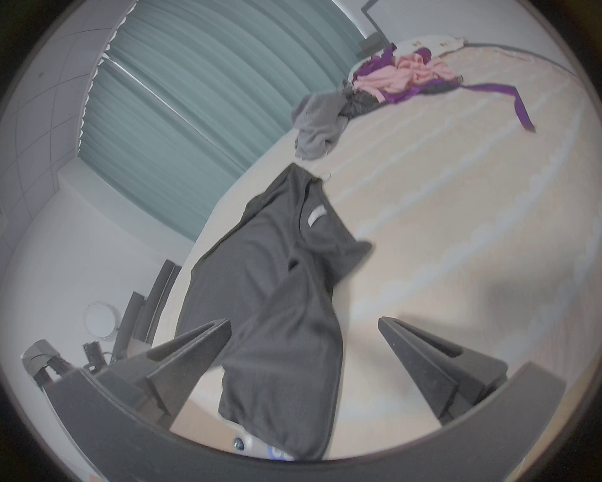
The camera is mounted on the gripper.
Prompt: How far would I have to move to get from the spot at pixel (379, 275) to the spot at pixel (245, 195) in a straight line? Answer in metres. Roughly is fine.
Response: approx 0.66 metres

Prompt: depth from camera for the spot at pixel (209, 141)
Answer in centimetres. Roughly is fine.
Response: 135 centimetres, roughly.

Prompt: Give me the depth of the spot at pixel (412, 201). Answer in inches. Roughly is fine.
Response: I'd say 6 inches.

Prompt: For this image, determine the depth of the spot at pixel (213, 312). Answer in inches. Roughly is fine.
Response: It's roughly 11 inches from the lens.

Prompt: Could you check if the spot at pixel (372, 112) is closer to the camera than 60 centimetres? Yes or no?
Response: yes

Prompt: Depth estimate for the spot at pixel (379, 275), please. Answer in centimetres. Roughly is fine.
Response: The depth is 13 centimetres.

